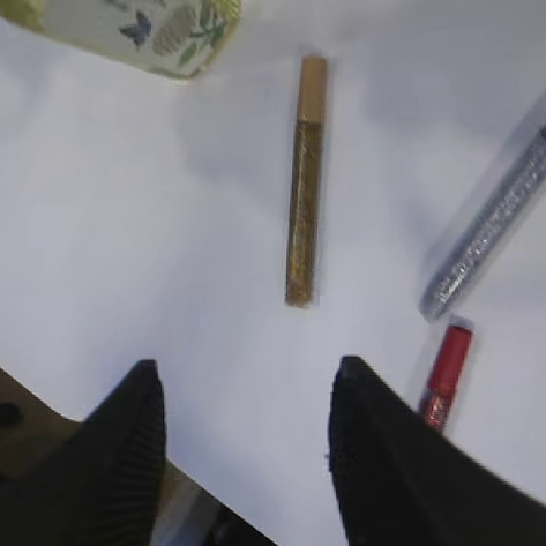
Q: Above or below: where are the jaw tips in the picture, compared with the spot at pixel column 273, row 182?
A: below
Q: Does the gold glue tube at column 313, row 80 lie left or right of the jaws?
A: right
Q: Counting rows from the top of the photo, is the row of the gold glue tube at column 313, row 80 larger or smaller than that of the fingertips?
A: smaller
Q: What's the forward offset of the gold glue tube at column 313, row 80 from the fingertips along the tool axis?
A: 8.0 inches
